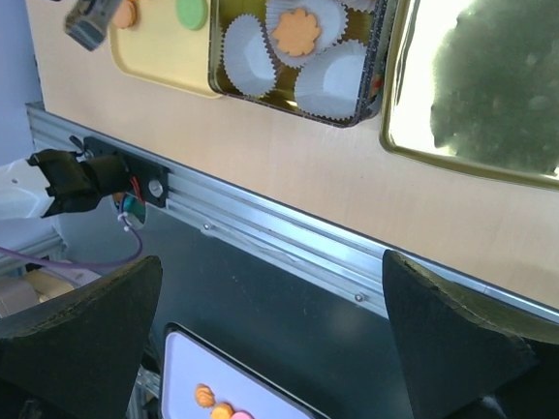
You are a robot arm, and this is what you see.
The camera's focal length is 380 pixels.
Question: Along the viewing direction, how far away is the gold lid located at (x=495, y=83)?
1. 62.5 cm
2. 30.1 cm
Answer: 2.

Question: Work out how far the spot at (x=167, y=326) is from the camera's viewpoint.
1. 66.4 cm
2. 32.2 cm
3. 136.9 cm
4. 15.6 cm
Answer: 1.

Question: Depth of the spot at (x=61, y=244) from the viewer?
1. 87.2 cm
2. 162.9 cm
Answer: 1.

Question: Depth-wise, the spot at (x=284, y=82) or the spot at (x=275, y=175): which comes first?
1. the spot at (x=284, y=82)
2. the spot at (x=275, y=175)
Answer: 1.

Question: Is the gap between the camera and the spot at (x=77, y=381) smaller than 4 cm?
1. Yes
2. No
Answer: 2.

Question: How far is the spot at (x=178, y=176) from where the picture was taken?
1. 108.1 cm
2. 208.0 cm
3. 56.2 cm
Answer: 3.

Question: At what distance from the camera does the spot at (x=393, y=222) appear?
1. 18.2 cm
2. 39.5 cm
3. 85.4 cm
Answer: 2.

